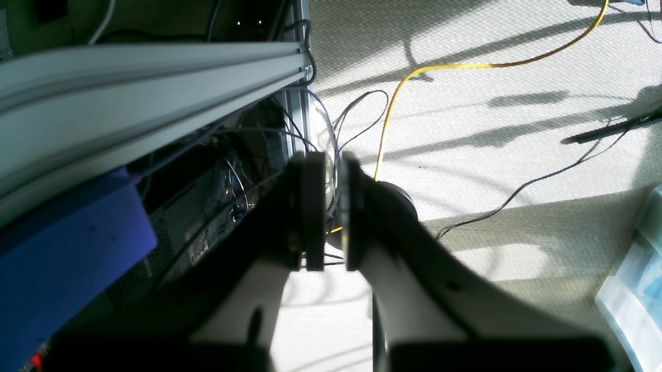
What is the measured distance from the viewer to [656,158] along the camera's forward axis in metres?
0.564

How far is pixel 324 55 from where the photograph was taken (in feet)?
1.789

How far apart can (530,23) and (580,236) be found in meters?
0.492

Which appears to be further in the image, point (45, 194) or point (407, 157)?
point (407, 157)

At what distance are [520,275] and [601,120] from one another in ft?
1.312

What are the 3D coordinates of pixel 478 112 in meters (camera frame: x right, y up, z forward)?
(0.291, 0.147, 0.562)

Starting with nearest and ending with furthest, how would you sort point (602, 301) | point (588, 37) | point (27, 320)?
1. point (27, 320)
2. point (588, 37)
3. point (602, 301)

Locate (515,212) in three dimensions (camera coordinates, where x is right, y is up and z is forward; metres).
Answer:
(0.419, -0.060, 0.645)

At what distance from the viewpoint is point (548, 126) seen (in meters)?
0.559

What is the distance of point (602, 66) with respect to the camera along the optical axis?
505 mm

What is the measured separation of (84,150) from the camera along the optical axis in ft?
0.420

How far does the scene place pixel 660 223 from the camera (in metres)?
0.601

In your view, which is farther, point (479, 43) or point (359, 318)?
point (359, 318)

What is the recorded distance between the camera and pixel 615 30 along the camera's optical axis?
479mm

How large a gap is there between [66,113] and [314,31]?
49.3 centimetres

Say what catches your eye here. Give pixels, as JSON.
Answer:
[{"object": "clear plastic bin", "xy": [636, 279]}, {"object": "yellow cable", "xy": [414, 73]}]

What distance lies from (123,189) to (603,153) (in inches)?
30.97

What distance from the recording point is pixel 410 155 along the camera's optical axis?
2.015 ft
